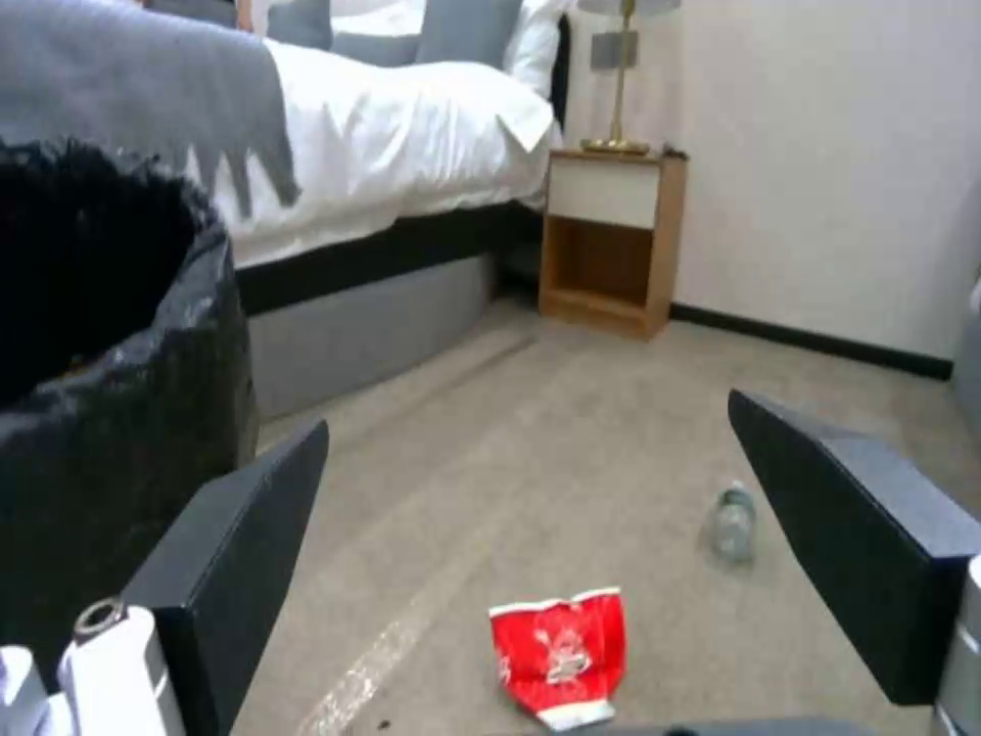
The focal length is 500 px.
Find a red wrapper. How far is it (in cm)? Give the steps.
Pixel: (560, 649)
Endpoints: (499, 673), (626, 652)
Span in the image = √((626 − 499)² + (673 − 652)²) = 129 px
Real span ≈ 14.8 cm
Depth = focal length × real span ÷ span in the image = 500 × 14.8 ÷ 129 = 57.4 cm
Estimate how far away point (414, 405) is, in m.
1.14
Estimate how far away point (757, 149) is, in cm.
164.6
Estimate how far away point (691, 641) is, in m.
0.62
